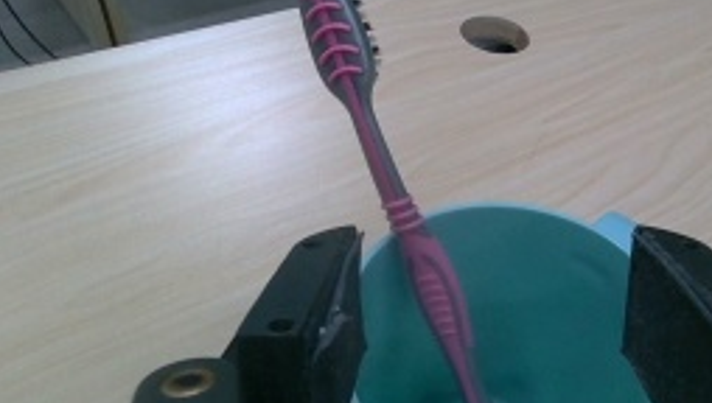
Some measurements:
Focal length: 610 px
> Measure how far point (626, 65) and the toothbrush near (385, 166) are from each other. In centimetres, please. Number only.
33.2
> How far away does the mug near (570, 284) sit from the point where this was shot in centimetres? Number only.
17.6
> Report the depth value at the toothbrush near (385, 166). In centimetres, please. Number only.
14.4
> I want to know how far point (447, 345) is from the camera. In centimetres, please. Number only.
16.5
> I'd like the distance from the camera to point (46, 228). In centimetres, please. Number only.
28.9
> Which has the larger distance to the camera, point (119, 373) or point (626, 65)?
point (626, 65)
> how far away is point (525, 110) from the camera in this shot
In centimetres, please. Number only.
36.7
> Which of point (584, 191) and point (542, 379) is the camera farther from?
point (584, 191)
